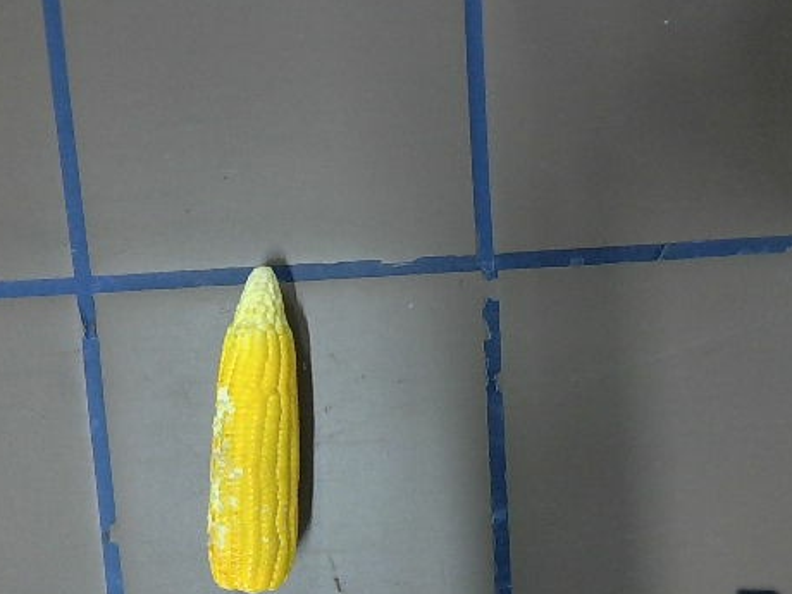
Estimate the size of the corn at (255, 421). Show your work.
Actual size: about 18.3 cm
Opposite edges: (251, 591), (259, 268)
Apparent size = sqrt((259 - 251)^2 + (591 - 268)^2) = 323 px
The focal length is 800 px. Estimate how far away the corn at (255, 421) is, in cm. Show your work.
Depth = focal length * actual size / apparent size = 800 * 18.3 / 323 = 45.3 cm
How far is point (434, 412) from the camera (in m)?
0.48
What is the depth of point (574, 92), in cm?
46.0
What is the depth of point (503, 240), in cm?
47.1
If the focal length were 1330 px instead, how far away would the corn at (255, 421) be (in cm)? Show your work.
Depth = focal length * actual size / apparent size = 1330 * 18.3 / 323 = 75.4 cm
